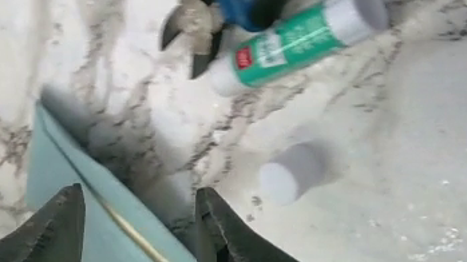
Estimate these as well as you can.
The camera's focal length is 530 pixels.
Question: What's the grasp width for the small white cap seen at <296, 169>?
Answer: 1.9 centimetres

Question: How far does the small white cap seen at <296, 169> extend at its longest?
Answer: 3.0 centimetres

